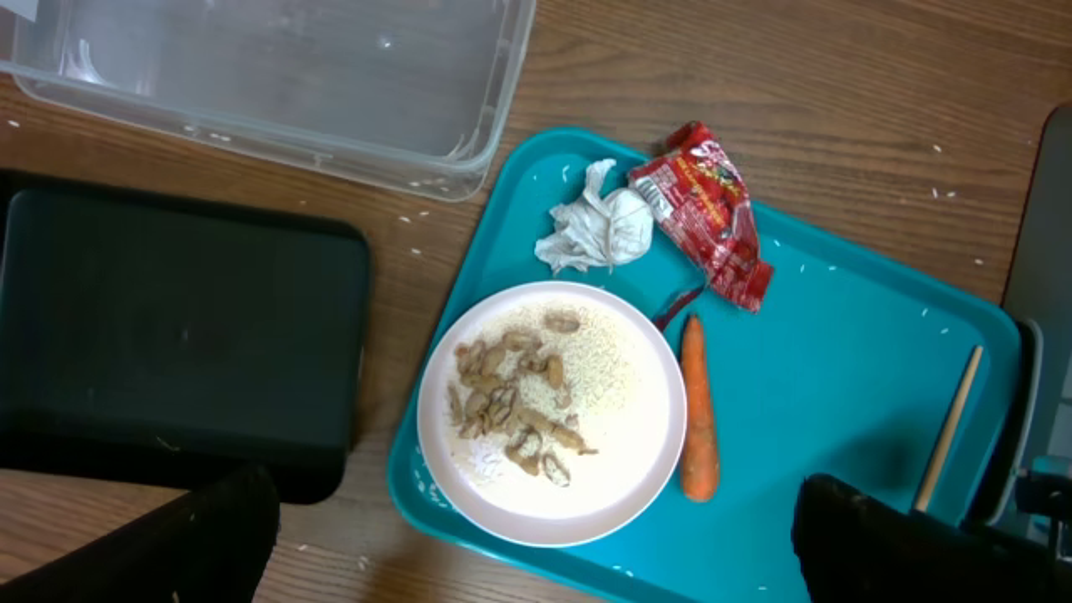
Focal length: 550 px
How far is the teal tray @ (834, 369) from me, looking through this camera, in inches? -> Close to 15.9 in.
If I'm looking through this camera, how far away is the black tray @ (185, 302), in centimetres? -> I'd say 37.5 cm.
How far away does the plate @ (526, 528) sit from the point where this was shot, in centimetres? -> Close to 38.6 cm.
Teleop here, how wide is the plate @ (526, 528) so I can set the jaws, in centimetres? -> About 18.4 cm across.
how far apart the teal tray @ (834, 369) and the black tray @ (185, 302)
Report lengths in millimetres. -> Around 471 mm.
